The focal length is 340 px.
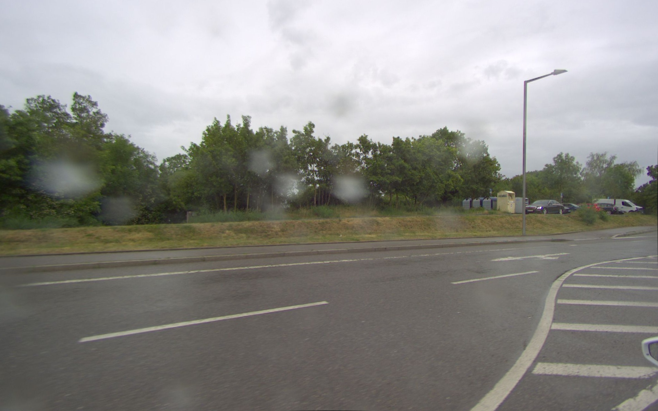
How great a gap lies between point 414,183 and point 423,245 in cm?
1676

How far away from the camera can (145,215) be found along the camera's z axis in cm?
2831

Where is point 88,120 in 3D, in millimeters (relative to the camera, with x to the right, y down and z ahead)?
(-25655, -8890, 35633)

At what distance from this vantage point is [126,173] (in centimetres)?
2727

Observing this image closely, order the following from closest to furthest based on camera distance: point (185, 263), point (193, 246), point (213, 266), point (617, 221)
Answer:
point (213, 266), point (185, 263), point (193, 246), point (617, 221)

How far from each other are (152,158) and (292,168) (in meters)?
16.3

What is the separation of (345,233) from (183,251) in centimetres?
683

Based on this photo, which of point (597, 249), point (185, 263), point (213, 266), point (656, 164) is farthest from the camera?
point (656, 164)

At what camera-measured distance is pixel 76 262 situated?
24.1ft

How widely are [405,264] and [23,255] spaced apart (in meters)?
8.92

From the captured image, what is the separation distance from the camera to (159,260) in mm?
8062

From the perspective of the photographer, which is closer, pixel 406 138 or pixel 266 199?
pixel 266 199

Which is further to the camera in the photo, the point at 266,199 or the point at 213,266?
the point at 266,199

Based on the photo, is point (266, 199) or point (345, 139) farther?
point (345, 139)

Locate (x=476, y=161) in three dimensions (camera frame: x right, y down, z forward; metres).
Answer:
(13.88, -4.25, 32.23)

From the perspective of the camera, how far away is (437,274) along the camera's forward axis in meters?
7.26

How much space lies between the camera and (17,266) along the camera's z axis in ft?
22.3

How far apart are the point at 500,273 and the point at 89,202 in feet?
60.0

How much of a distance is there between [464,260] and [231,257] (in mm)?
6236

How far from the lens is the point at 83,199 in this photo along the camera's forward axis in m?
16.5

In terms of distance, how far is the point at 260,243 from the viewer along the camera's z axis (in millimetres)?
10903

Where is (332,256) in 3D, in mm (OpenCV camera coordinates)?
(18, 1305, 9425)

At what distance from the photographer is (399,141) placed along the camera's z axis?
26.1 m
